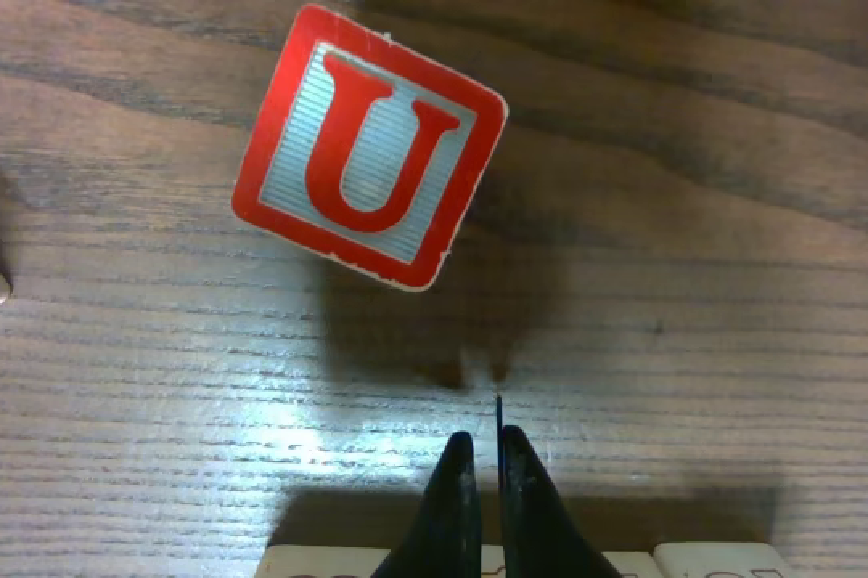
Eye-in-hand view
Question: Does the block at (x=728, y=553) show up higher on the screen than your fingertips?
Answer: No.

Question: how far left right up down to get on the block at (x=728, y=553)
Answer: Right: 60 millimetres, then down: 37 millimetres.

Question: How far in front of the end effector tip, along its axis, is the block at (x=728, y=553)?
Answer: 14 millimetres.

